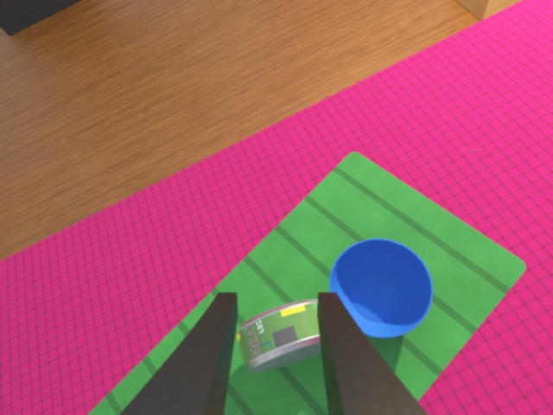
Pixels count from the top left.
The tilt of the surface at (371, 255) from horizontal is 54 degrees.
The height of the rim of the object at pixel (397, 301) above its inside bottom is 3.2 cm.
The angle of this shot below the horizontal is 61 degrees.
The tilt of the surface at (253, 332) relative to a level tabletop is 28 degrees.
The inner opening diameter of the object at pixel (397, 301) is 8.5 cm.
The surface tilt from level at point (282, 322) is 8 degrees.
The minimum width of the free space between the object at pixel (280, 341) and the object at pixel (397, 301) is 0.4 cm.
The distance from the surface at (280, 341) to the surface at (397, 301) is 12.9 cm.
